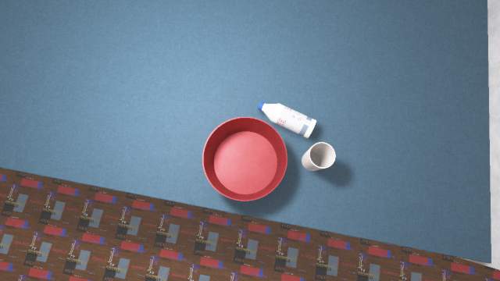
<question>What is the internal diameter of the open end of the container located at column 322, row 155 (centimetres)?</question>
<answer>6.9</answer>
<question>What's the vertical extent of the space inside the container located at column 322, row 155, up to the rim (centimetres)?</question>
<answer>12.0</answer>
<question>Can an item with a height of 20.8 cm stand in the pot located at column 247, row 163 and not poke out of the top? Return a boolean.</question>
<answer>false</answer>
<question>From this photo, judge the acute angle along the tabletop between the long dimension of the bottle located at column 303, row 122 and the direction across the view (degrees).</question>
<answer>26</answer>
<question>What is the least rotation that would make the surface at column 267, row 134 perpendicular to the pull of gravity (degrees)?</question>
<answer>79</answer>
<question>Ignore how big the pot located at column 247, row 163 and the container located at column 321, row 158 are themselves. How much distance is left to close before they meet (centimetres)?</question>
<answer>5.8</answer>
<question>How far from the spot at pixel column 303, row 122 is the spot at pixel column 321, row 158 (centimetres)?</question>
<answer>13.1</answer>
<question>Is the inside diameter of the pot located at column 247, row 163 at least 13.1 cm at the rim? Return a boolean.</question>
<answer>true</answer>
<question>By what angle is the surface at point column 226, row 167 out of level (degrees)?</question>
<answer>0</answer>
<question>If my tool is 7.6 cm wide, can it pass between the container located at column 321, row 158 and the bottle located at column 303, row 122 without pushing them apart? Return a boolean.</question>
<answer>false</answer>
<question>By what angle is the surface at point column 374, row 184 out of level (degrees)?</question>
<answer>0</answer>
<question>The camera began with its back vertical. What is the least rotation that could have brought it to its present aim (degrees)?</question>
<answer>78</answer>
